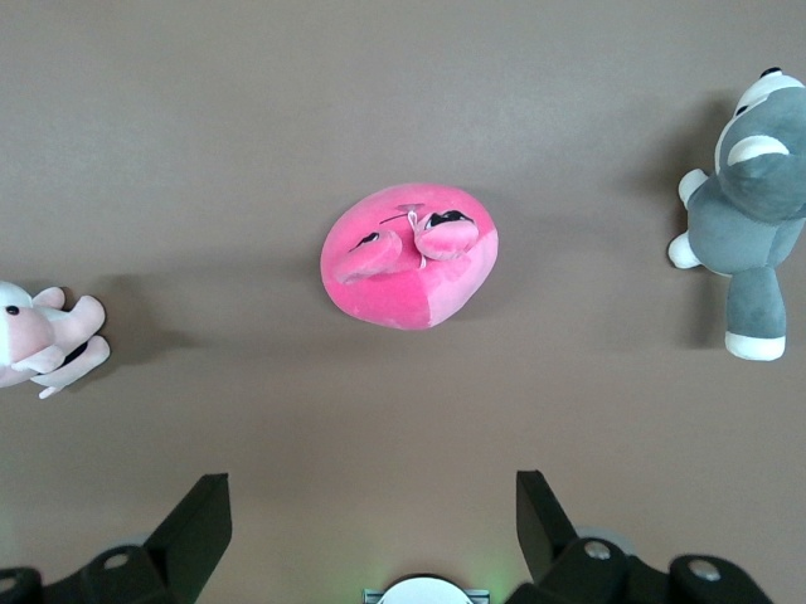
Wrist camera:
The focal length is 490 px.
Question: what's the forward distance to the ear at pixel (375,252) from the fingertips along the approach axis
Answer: 25.0 centimeters.

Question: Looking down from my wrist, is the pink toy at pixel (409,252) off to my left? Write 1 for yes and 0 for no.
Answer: 0

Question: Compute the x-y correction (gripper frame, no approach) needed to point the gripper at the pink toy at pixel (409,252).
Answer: Shift 1.7 centimeters right and 7.4 centimeters up.

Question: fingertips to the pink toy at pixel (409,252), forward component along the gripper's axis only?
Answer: Looks like 28.1 centimeters.

